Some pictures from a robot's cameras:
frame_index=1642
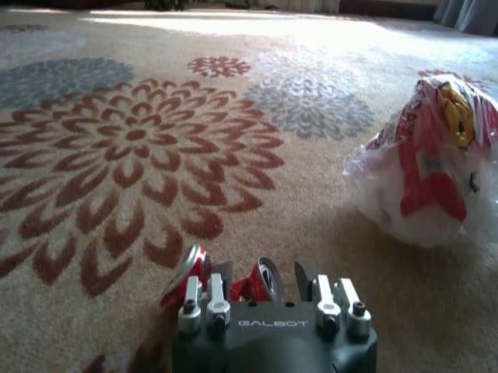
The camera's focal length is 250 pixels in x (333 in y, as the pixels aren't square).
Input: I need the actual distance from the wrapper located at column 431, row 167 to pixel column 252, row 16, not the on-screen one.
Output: roughly 173.2 centimeters
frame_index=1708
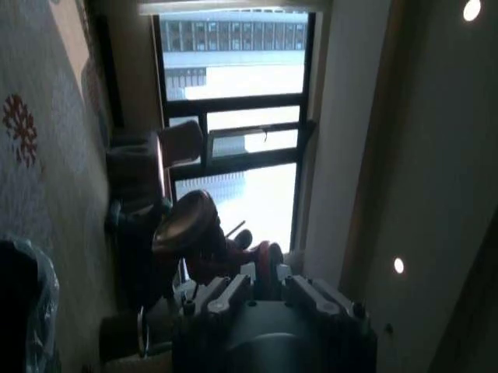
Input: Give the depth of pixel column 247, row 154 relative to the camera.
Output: roughly 320.9 centimeters
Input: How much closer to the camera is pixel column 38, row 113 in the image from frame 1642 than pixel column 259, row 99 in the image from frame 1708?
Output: 253.8 centimeters
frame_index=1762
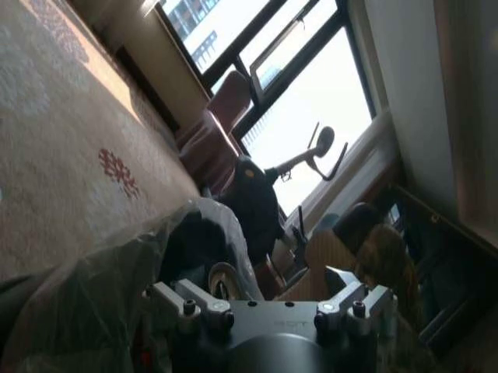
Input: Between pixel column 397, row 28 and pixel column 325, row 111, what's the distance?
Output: roughly 107.6 centimeters
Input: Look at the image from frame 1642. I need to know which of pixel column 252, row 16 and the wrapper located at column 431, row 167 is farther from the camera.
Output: pixel column 252, row 16
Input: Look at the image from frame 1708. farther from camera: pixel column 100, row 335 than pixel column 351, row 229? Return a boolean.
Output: false
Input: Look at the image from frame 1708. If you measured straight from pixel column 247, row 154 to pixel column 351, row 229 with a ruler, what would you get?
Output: roughly 140.6 centimeters
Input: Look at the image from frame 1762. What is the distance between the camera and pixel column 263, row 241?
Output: roughly 241.0 centimeters
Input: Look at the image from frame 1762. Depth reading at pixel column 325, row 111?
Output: roughly 332.8 centimeters
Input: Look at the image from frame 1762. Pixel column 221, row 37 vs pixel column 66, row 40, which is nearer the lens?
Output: pixel column 66, row 40
